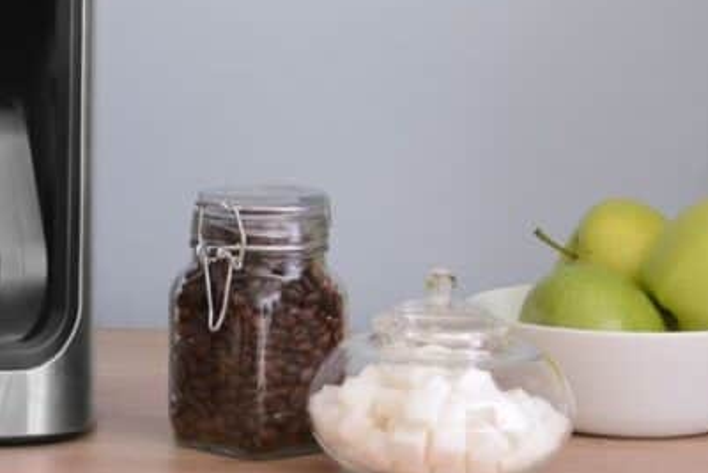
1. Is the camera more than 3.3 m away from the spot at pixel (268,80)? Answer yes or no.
no
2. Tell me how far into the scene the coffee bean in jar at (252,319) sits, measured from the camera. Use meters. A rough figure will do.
1.7 m
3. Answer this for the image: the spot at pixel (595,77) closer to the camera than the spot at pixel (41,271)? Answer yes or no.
no
